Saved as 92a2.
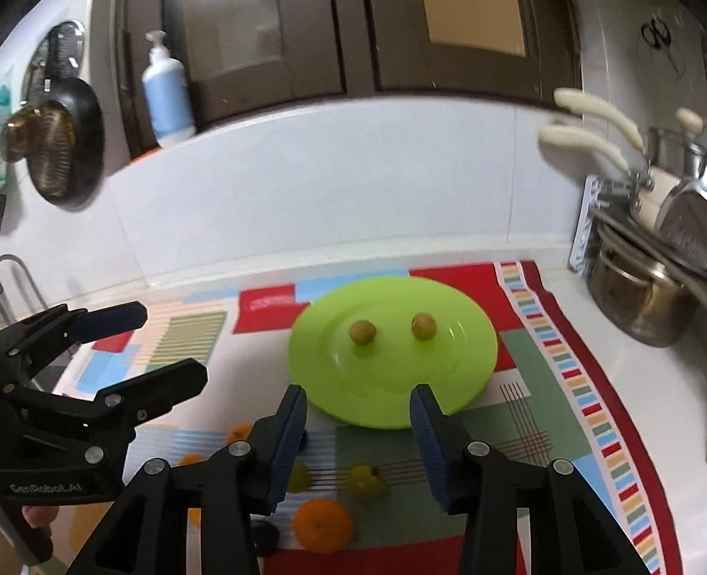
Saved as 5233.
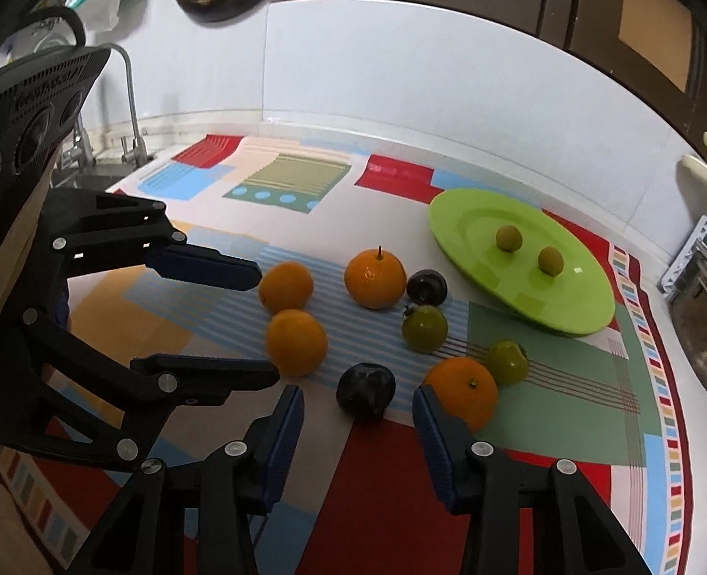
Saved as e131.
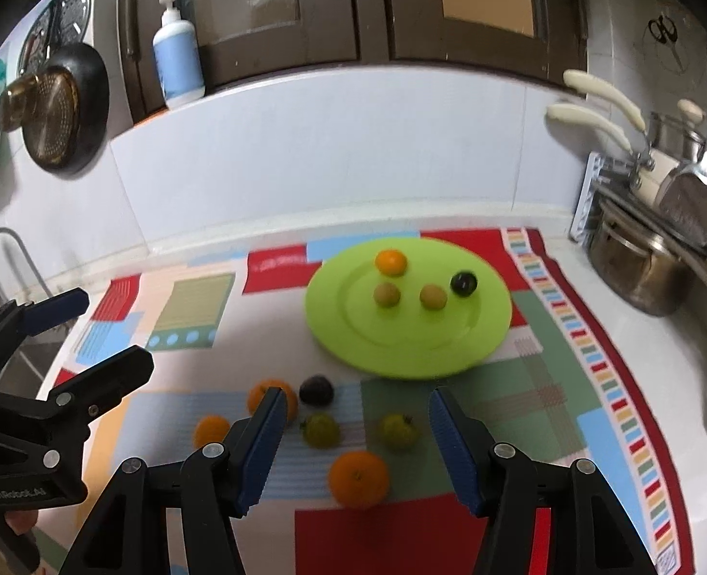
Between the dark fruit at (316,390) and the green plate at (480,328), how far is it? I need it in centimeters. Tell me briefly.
16.4 centimeters
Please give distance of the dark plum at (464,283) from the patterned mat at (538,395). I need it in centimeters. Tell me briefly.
~14.0 centimeters
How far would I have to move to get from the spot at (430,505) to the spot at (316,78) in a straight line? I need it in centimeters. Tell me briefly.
My estimate is 42.9 centimeters.
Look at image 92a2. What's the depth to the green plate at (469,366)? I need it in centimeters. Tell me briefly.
Looks like 26.0 centimeters.
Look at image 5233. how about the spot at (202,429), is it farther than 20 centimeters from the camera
nope
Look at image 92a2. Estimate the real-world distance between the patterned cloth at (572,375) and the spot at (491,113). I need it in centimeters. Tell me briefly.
That's roughly 32.3 centimeters.
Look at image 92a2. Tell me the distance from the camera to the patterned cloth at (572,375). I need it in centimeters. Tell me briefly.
It's about 24.2 centimeters away.
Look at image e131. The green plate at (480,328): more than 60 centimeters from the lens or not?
nope
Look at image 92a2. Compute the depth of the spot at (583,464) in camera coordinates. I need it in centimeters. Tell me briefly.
I'd estimate 16.2 centimeters.
